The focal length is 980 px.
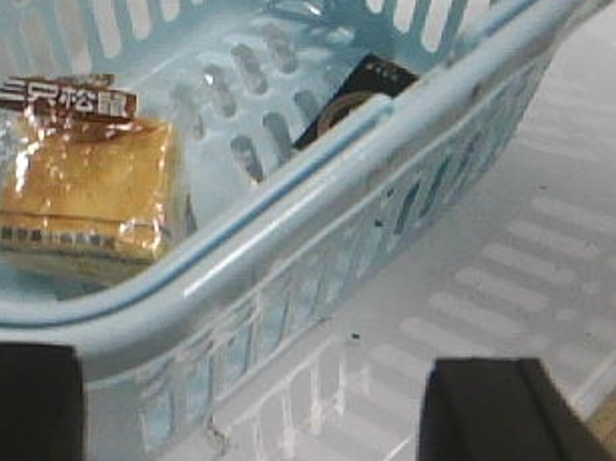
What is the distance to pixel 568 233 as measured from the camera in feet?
1.560

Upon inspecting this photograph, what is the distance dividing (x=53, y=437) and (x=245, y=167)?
1.271ft

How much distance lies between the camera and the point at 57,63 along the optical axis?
0.463 m

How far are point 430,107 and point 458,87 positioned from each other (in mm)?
11

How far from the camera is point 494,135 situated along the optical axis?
0.432 meters

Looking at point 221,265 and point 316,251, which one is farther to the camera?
point 316,251

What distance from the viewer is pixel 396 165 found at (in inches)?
10.92

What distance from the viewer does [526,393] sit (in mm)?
108

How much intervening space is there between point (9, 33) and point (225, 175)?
0.398 feet

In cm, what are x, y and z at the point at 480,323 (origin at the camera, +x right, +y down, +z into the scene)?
(7.7, 4.2, 44.8)

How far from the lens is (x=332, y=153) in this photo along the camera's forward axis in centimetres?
26.6

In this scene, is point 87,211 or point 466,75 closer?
point 466,75

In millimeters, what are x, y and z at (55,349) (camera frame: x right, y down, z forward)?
(-29, 14, 113)

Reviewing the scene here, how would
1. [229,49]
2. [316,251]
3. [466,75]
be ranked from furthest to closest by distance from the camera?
[229,49], [316,251], [466,75]

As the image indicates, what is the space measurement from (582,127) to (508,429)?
1.423 ft

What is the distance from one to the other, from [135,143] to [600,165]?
9.15 inches

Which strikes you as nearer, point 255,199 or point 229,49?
point 255,199

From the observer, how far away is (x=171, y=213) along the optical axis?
42.8cm

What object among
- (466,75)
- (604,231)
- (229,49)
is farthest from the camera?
(229,49)

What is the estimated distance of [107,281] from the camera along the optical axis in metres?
0.424

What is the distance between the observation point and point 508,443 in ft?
0.322

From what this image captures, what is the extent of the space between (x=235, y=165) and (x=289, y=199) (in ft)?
0.751

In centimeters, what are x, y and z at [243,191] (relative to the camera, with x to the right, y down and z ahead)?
(-3.1, -1.9, 47.4)
